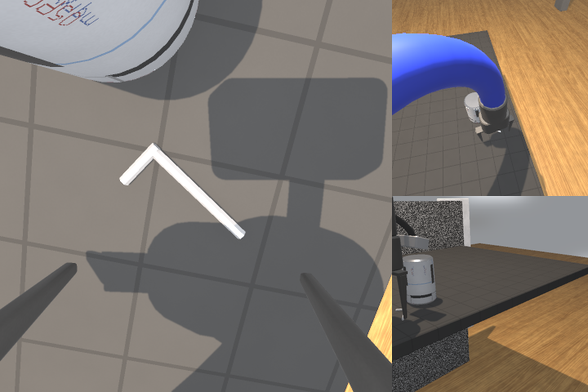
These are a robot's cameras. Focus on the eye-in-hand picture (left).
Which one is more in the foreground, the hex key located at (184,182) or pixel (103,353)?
The hex key located at (184,182).
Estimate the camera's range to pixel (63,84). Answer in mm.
135 mm.
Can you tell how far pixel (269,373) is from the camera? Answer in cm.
16.9 cm.
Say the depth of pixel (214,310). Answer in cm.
16.0 cm.
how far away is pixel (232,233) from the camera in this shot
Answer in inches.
5.9 in.
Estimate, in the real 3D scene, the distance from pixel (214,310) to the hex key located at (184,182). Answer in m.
0.071 m.
